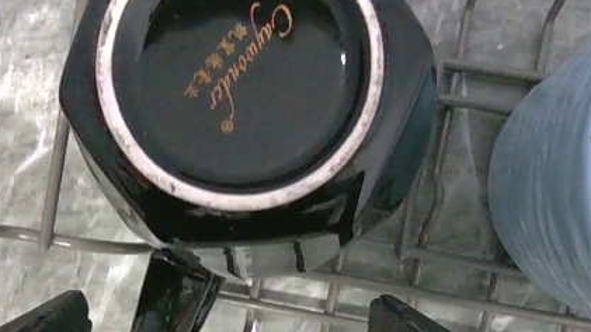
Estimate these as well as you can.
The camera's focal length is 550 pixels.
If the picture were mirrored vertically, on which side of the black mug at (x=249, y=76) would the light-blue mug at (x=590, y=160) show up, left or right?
right
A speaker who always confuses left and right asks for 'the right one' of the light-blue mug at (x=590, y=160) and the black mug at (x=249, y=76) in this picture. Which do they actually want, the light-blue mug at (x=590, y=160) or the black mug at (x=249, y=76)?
the black mug
